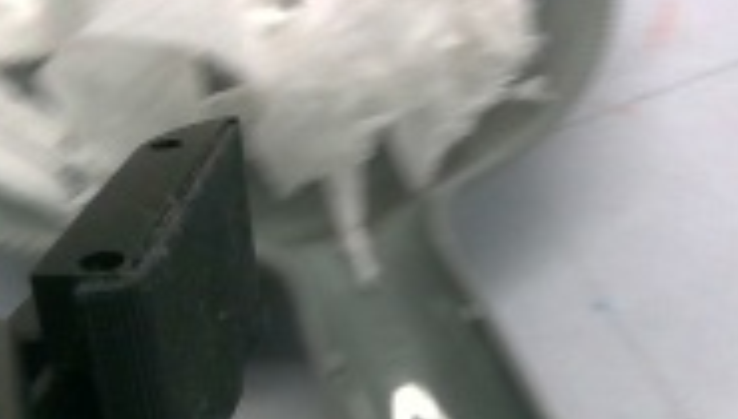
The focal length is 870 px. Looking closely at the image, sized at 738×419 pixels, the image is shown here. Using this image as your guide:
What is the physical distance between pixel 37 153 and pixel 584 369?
11.3cm

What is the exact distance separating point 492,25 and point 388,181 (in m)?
0.034

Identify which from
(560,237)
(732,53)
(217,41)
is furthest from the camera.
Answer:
(732,53)

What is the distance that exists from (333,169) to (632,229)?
0.067 metres

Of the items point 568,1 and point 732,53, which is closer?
point 568,1

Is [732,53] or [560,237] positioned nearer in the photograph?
[560,237]

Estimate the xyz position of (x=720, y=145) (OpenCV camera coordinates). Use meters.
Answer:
(0.081, -0.015, 0.194)

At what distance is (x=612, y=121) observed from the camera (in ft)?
0.646

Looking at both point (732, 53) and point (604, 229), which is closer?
point (604, 229)

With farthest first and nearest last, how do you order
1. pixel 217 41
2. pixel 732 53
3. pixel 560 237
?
pixel 732 53, pixel 560 237, pixel 217 41

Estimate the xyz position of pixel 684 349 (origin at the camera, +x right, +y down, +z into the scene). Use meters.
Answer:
(0.063, 0.028, 0.165)

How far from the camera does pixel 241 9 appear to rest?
0.156m

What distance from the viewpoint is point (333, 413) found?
15.1 centimetres

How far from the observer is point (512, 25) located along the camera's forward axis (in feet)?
0.517

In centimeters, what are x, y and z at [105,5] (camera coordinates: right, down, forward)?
(-4.7, -3.6, 16.4)

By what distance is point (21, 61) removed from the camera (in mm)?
184

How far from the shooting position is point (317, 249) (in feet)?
0.524

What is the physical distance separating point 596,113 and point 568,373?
0.066 meters

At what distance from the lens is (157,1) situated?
158mm

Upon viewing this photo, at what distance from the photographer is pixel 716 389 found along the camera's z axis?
0.160 meters

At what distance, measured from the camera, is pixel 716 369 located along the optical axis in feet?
0.533

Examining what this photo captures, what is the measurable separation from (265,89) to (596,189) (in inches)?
3.02

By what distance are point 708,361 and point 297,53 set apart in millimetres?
97
